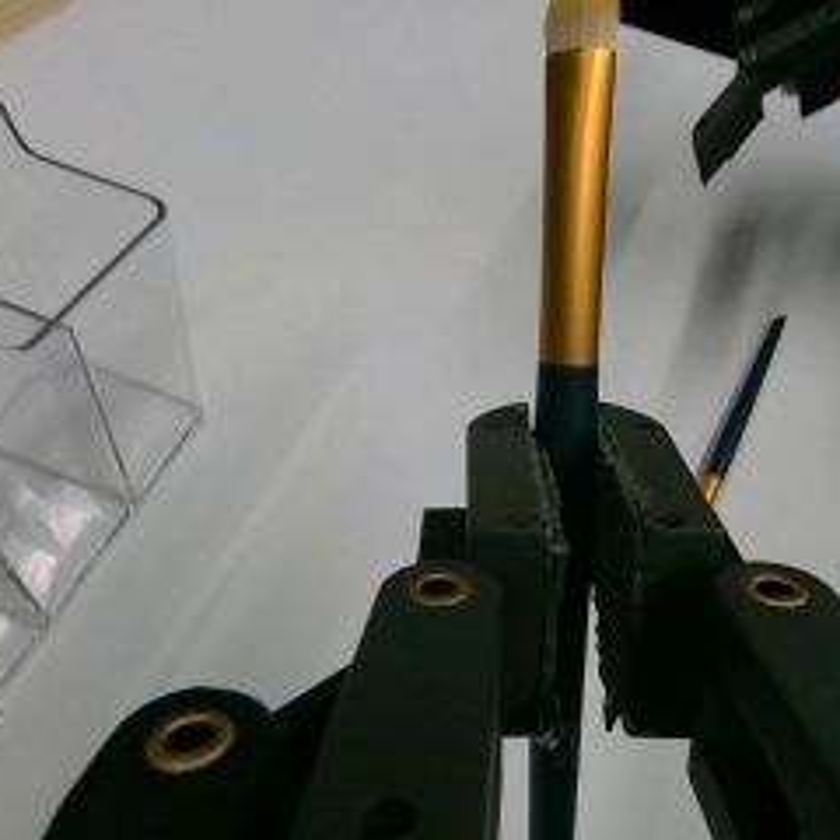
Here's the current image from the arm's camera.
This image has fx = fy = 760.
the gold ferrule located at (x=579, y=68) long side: 3.6 cm
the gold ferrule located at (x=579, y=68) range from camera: 8.7 cm
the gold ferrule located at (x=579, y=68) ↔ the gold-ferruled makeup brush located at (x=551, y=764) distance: 8.6 cm
